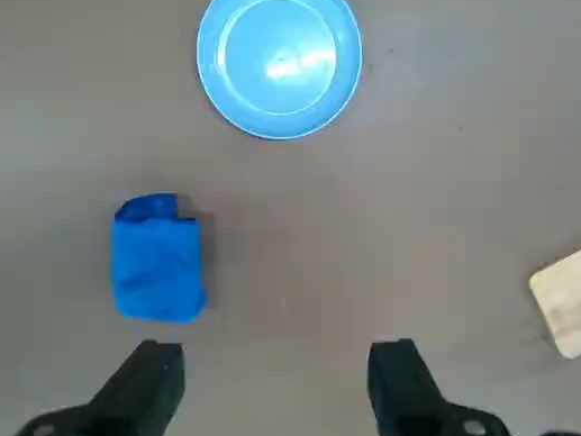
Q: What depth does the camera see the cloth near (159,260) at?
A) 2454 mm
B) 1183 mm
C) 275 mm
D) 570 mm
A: D) 570 mm
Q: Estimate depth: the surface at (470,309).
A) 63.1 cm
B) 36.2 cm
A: A) 63.1 cm
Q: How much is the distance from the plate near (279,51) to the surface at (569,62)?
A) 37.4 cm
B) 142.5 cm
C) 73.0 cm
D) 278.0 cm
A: A) 37.4 cm
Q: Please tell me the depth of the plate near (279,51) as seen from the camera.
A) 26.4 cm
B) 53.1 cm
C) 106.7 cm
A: B) 53.1 cm
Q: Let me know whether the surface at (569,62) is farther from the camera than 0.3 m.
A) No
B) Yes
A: B) Yes
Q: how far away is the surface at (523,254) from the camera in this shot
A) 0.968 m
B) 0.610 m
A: B) 0.610 m
